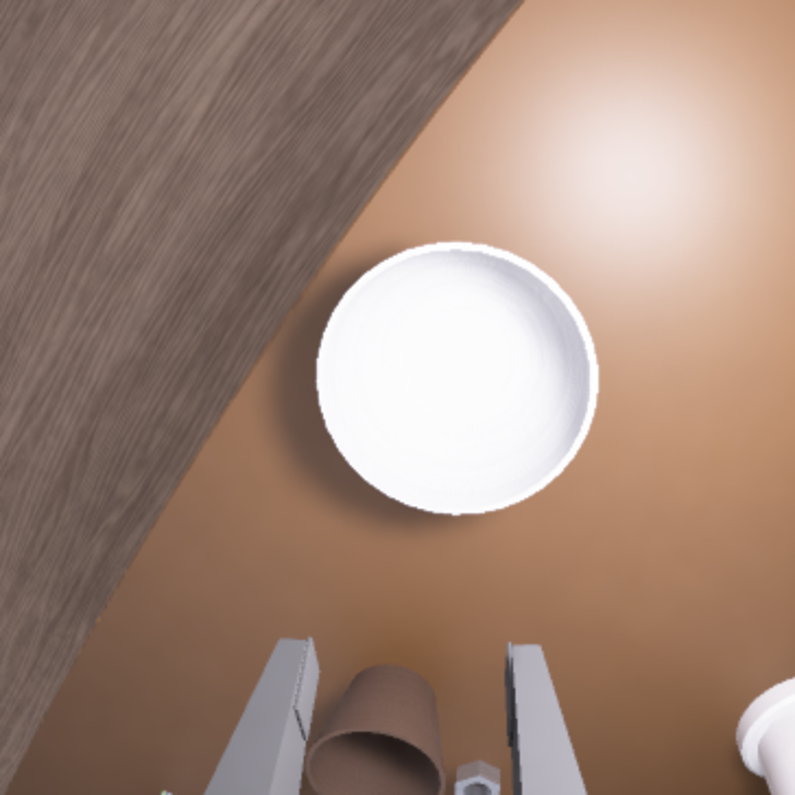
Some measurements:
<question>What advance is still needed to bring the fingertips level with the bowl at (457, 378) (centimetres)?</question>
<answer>26.0 centimetres from the fingertips.</answer>
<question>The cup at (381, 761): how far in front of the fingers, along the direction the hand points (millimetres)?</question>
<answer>Estimated 164 millimetres.</answer>
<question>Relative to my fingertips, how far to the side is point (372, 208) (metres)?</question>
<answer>About 0.040 metres to the left.</answer>
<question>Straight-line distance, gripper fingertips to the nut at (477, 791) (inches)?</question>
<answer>roughly 17.0 inches</answer>
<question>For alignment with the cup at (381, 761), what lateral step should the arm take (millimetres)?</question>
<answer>Close to 46 millimetres to the left.</answer>
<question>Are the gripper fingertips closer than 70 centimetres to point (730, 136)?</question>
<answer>yep</answer>
